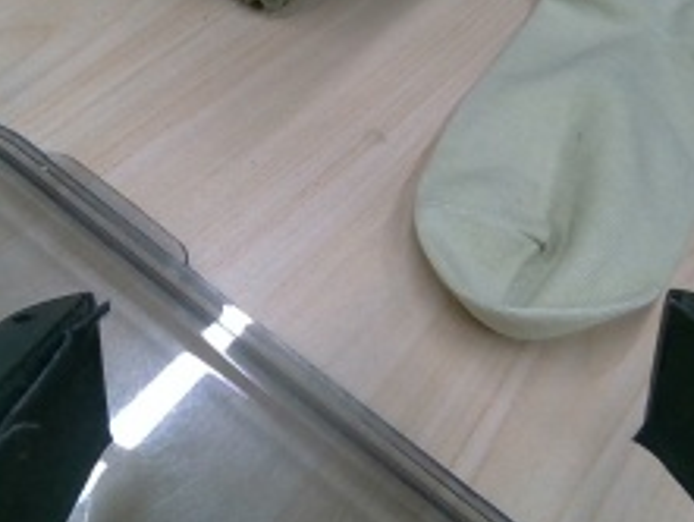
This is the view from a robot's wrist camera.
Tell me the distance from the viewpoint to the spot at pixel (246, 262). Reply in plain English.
It's 15.7 cm away.

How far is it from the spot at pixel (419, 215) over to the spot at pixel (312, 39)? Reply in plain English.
I get 6.9 cm.

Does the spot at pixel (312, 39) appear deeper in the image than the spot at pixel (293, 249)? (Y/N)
Y

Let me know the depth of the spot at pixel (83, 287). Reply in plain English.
14.2 cm or so.

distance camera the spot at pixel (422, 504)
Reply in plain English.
The camera is 13.4 cm from the spot at pixel (422, 504).

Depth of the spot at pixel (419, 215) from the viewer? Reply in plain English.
17.3 cm or so.

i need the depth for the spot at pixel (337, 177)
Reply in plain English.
Estimated at 17.7 cm.

